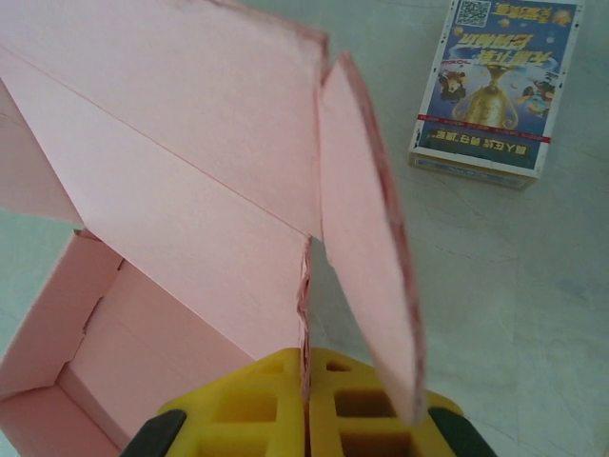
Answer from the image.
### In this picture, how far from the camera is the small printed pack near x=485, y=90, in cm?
~17.8 cm

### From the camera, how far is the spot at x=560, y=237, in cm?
~17.8 cm

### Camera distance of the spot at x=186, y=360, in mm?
~208 mm

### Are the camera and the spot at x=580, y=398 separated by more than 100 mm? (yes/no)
yes

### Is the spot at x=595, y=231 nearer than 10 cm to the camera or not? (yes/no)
no

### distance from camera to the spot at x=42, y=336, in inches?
~8.2 in

